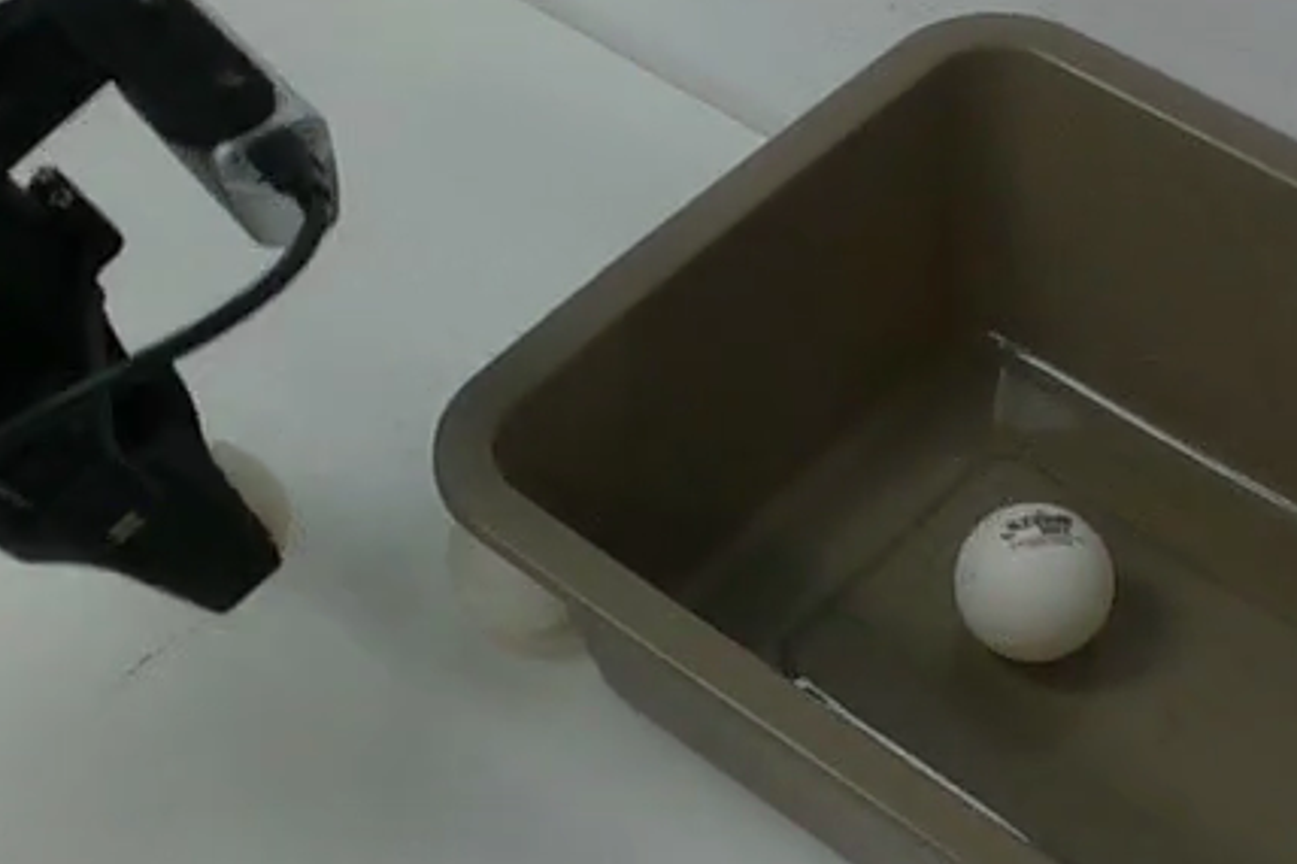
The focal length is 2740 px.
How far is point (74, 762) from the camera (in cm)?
69.9
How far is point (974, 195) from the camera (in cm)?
75.9
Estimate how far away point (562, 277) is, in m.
0.814
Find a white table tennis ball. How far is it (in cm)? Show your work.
Location: (1034, 580)
Edges: (953, 583), (1113, 583)
Span in the image = 1113 - 953 = 160 px
Real span ≈ 4.1 cm
Depth = focal length × real span / span in the image = 2740 × 4.1 / 160 = 70.2 cm
